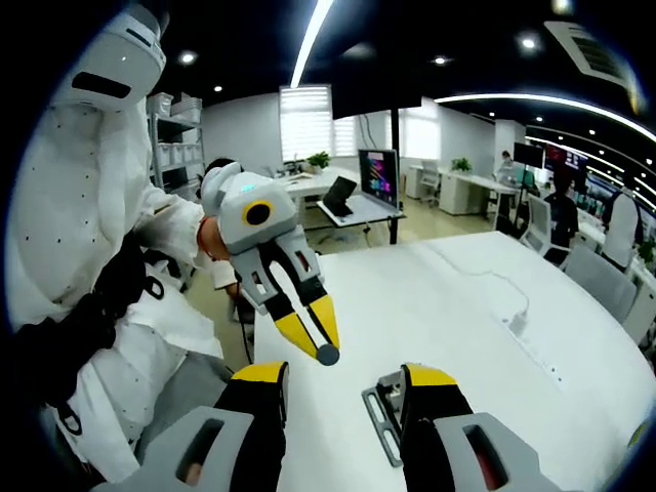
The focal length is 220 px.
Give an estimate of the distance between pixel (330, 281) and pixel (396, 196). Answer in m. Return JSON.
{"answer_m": 0.42}

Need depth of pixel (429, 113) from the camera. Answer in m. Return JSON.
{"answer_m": 3.97}

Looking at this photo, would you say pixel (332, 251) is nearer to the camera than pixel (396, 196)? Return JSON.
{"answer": false}

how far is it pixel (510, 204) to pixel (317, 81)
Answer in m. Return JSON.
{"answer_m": 4.46}

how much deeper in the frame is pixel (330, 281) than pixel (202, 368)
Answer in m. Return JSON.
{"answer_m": 0.36}

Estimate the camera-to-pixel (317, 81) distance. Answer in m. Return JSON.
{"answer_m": 3.33}

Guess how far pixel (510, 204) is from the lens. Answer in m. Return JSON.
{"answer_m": 2.95}

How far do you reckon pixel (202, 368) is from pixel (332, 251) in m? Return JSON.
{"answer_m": 2.14}

